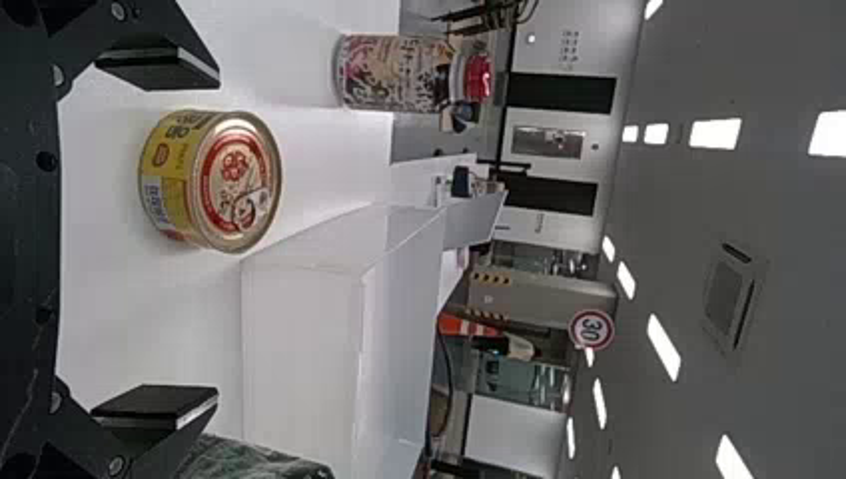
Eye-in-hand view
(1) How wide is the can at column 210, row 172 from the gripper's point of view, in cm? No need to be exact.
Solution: Around 8cm across.
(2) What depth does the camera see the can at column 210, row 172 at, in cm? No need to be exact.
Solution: The depth is 21cm.
